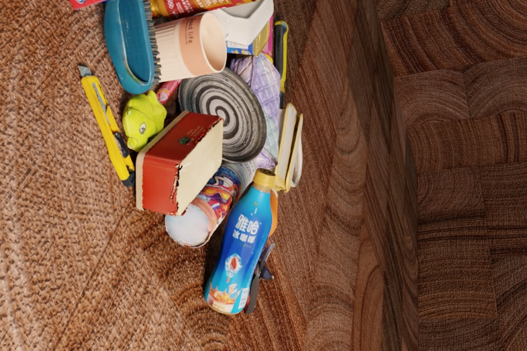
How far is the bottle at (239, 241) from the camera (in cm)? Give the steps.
Edge pixels: (269, 171), (219, 312)
True size ≈ 21.8 cm
Size in pixels = sqrt((269 - 219)^2 + (312 - 171)^2) = 150 px
Focal length ≈ 620 px
Depth = focal length * true size / size in pixels = 620 * 21.8 / 150 = 90.1 cm
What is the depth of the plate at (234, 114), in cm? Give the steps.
Edge pixels: (186, 79), (254, 158)
True size ≈ 16.8 cm
Size in pixels = sqrt((254 - 186)^2 + (158 - 79)^2) = 104 px
Depth = focal length * true size / size in pixels = 620 * 16.8 / 104 = 100.2 cm
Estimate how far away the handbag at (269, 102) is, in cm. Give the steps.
Edge pixels: (244, 56), (273, 168)
True size ≈ 21.1 cm
Size in pixels = sqrt((273 - 244)^2 + (168 - 56)^2) = 116 px
Depth = focal length * true size / size in pixels = 620 * 21.1 / 116 = 112.8 cm
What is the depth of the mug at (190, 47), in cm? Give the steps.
Edge pixels: (157, 54), (225, 41)
True size ≈ 9.7 cm
Size in pixels = sqrt((225 - 157)^2 + (54 - 41)^2) = 69 px
Depth = focal length * true size / size in pixels = 620 * 9.7 / 69 = 87.2 cm
